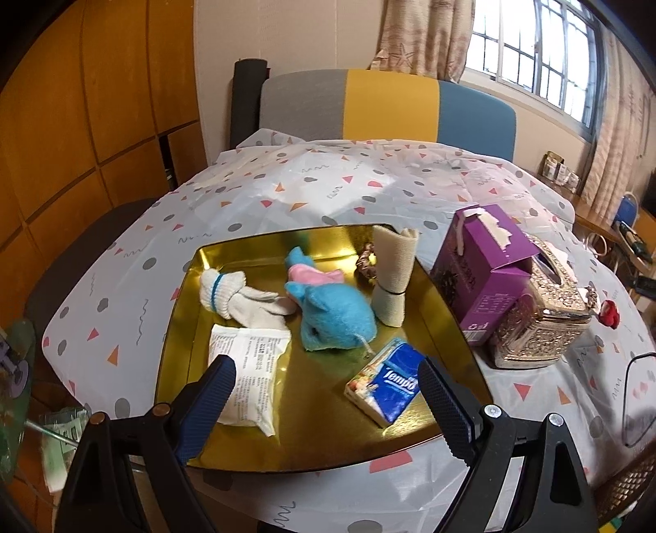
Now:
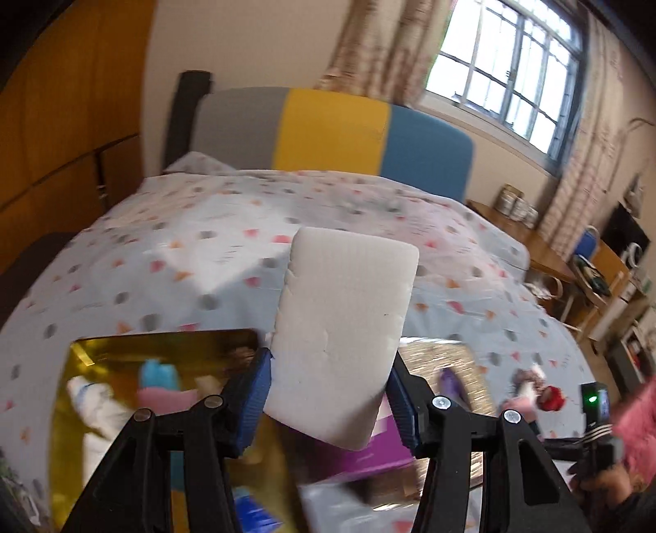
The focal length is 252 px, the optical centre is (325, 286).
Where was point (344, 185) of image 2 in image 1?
[410, 150]
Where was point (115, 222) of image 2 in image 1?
[203, 183]
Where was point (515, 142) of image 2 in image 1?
[551, 111]
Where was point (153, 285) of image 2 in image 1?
[269, 214]
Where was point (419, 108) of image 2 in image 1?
[461, 83]
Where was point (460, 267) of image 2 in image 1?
[519, 208]
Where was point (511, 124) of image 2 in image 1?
[545, 94]
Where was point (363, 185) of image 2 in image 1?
[427, 149]
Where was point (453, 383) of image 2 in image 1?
[538, 252]
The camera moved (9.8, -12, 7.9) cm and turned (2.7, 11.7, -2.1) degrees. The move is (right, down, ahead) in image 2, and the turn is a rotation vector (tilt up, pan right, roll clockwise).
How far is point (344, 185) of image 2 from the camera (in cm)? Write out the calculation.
In image 1: (410, 150)
Lens distortion: too large to triangulate
Depth by eye ≈ 79.6 cm
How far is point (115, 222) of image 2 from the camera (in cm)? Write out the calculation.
In image 1: (203, 183)
Lens distortion: too large to triangulate
Depth by eye ≈ 50.5 cm
